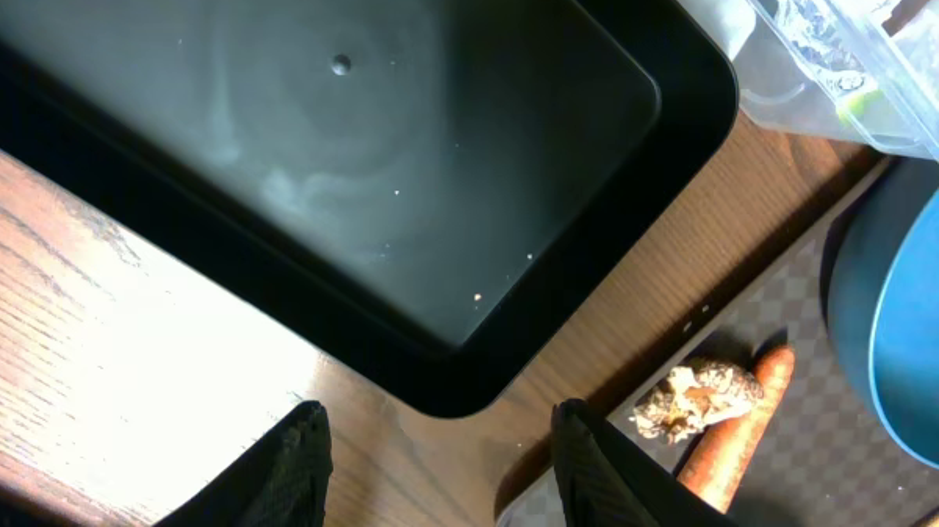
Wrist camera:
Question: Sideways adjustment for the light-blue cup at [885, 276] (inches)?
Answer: Right by 7.9 inches

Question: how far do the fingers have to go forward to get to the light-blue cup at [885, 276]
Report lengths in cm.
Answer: 12.9 centimetres

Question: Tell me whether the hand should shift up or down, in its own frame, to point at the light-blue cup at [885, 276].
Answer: Down

